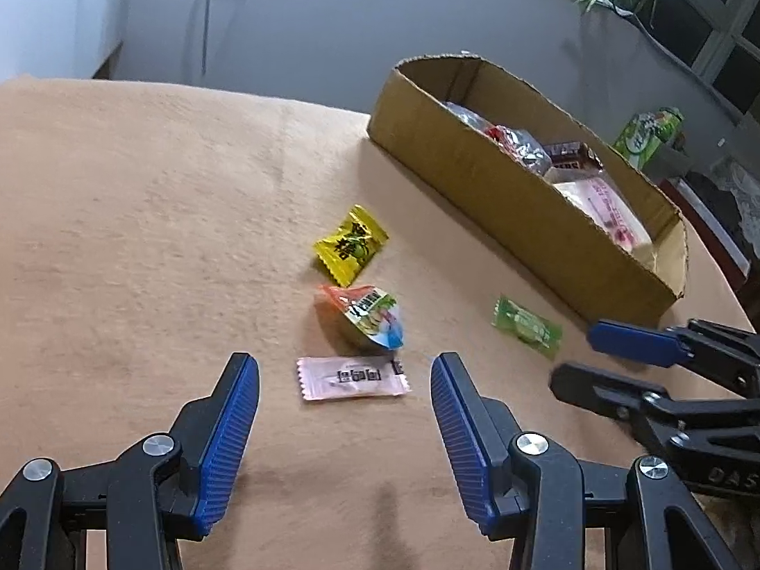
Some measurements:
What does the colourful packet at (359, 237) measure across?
2.4 cm

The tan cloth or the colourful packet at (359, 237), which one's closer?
the tan cloth

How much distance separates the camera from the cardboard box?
26.1 cm

